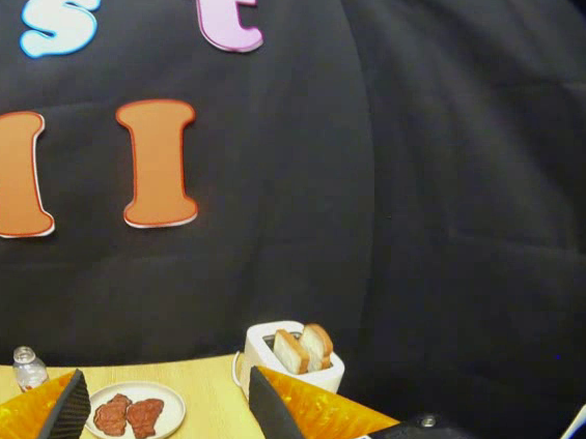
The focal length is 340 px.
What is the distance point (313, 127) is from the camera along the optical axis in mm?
798

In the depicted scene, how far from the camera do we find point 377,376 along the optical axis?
0.826m

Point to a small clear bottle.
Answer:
[30, 367]

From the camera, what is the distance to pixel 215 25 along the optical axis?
25.66 inches

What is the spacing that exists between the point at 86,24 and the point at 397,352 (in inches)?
45.95

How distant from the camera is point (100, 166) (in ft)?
1.915

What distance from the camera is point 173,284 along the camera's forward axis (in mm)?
702

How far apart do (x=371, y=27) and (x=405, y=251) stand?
692mm

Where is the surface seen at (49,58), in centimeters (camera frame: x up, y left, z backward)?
(41.2, 47.2, -48.5)

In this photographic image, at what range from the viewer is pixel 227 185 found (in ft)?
2.365

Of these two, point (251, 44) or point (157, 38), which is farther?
point (251, 44)

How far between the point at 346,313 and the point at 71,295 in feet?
2.447

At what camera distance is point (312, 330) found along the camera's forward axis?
1.658 ft

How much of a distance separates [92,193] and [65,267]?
200 mm

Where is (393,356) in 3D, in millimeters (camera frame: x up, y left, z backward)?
(-393, -304, -797)

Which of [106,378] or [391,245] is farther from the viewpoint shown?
[391,245]

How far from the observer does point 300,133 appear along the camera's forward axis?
0.783m

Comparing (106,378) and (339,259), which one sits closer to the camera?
(106,378)
